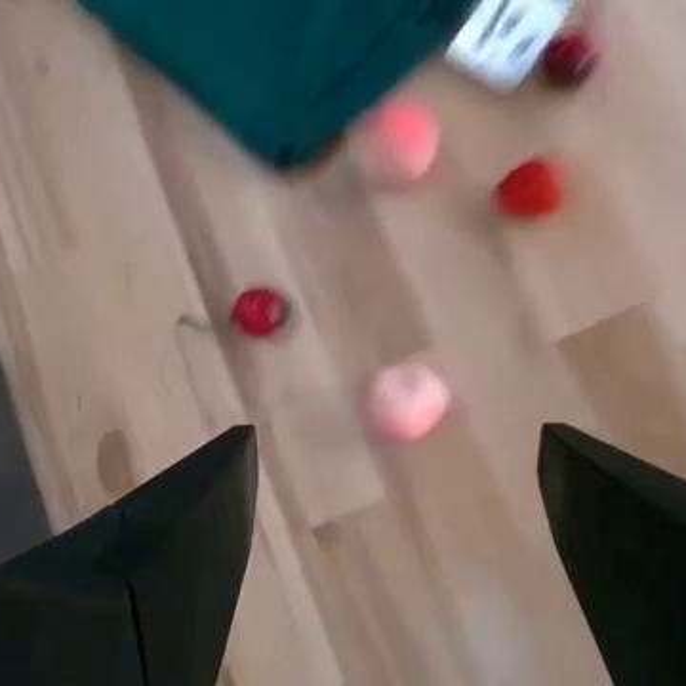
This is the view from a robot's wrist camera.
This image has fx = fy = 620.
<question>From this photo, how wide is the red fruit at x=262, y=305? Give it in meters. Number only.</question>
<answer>0.021</answer>
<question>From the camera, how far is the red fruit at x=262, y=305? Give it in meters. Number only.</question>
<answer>0.260</answer>
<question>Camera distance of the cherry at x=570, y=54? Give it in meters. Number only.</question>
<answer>0.251</answer>
